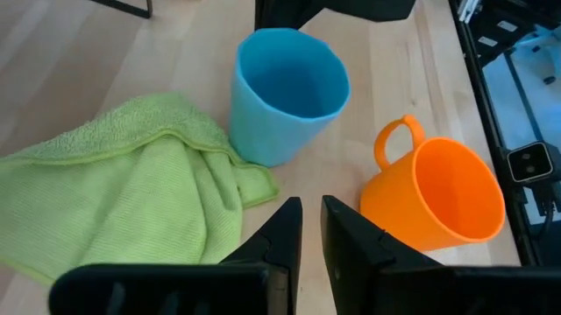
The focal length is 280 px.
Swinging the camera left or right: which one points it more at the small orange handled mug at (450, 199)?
right

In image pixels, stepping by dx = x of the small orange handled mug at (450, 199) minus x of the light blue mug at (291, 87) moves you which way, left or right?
right

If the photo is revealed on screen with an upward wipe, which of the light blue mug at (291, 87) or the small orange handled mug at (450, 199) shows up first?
the small orange handled mug

